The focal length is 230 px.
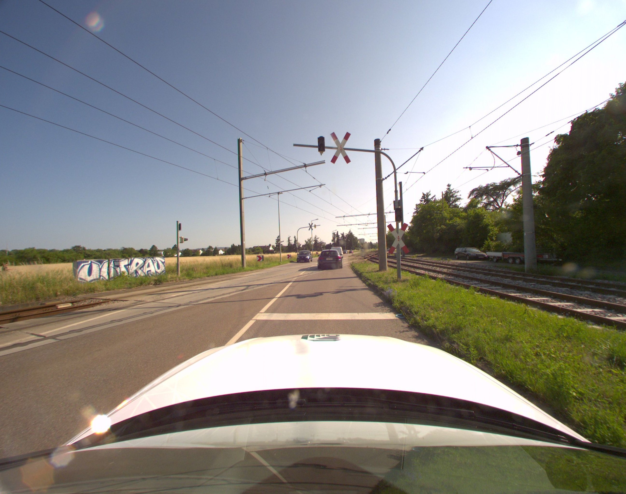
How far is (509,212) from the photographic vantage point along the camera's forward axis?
20.1m

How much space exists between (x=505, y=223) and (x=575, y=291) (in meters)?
14.7

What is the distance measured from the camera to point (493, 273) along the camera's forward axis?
1197 cm

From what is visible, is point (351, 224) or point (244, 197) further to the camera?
point (351, 224)

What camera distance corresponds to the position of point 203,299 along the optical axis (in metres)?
6.97

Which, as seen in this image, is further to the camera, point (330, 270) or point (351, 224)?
point (351, 224)

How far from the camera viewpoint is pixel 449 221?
4176 centimetres

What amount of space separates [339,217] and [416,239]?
54.6 feet

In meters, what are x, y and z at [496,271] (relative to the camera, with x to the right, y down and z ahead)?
(10.53, 1.49, 13.74)

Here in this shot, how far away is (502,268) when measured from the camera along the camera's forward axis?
14.8 meters

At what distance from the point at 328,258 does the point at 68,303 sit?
497 inches

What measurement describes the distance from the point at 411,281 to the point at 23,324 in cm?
987

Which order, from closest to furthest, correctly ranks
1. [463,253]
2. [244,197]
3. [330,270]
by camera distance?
[330,270] < [244,197] < [463,253]

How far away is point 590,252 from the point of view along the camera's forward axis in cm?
1591

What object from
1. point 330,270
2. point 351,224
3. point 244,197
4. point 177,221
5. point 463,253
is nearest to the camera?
point 177,221

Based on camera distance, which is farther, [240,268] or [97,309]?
[240,268]

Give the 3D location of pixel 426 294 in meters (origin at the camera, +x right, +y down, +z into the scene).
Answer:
(2.67, 1.19, 5.72)

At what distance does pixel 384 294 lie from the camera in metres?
6.89

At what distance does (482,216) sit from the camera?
29.5 meters

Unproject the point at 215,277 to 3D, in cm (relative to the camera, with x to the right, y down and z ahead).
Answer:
(-612, 189, 1401)

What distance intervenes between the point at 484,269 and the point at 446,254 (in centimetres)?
2708

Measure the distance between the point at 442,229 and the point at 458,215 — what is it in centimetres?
776

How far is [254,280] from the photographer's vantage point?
11.4m
